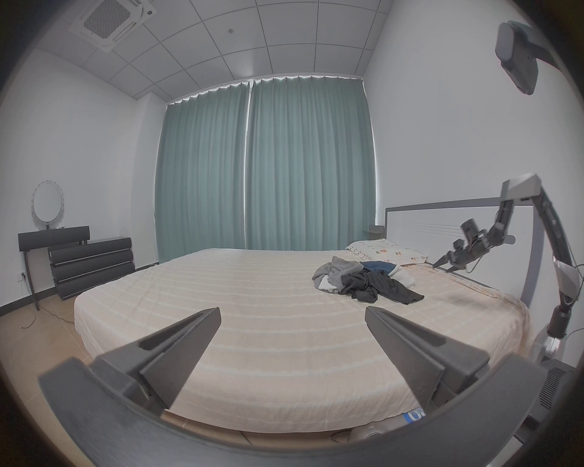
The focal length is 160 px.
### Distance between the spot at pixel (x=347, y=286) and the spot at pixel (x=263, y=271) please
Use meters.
roughly 0.537 meters

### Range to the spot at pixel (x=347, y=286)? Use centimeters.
About 64.8 centimeters.

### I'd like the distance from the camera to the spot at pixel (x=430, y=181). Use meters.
Roughly 0.885 meters from the viewpoint.

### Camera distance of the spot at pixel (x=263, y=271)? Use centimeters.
About 97.9 centimeters from the camera.

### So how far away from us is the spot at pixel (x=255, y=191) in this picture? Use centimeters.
It's about 195.9 centimeters away.

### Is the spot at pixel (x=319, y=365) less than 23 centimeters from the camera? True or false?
False

